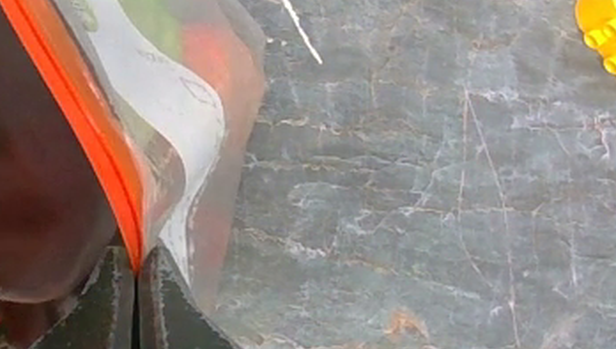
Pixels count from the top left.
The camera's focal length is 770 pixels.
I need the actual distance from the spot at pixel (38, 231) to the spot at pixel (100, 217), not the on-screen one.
1.4 cm

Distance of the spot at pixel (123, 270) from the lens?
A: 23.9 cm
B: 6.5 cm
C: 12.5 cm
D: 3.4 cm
C: 12.5 cm

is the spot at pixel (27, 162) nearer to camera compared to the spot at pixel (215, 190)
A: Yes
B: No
A: Yes

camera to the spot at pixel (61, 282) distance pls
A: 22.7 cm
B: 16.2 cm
B: 16.2 cm

